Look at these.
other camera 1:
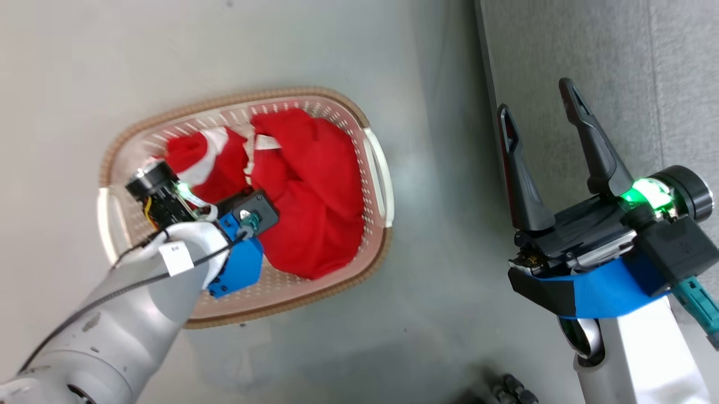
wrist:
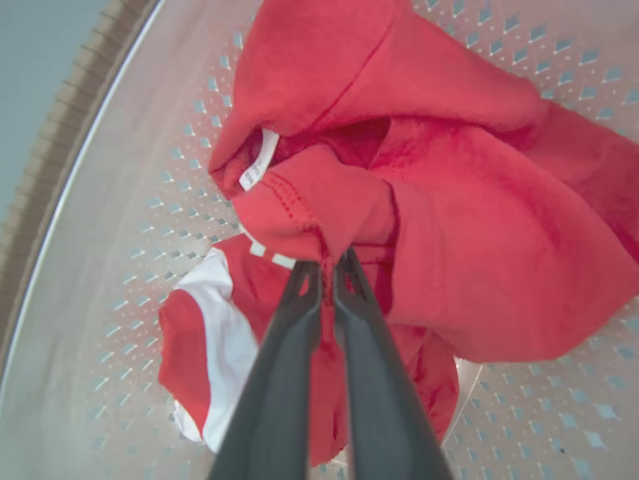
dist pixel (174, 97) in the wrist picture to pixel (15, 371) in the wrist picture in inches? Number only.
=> 5.2
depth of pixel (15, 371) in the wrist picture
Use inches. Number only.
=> 5.0
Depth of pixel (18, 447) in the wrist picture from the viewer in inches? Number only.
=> 4.9
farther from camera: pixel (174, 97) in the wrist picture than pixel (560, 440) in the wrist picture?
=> Yes.
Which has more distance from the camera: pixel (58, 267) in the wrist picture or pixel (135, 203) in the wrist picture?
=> pixel (135, 203) in the wrist picture
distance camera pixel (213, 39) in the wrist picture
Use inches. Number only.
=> 6.1
